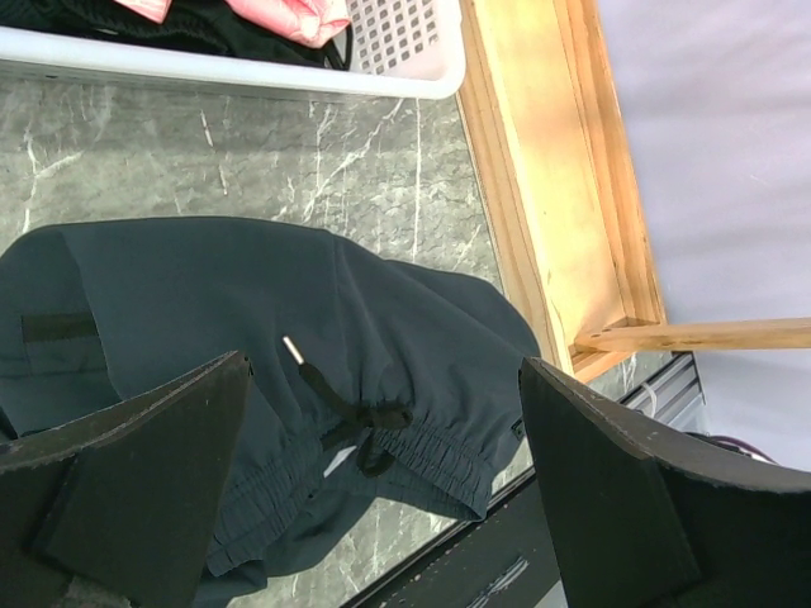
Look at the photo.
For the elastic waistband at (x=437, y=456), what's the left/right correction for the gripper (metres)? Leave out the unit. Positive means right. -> 0.031
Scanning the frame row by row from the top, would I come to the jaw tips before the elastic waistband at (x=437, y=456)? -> yes
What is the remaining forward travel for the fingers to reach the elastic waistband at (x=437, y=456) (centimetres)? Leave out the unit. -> 7.1
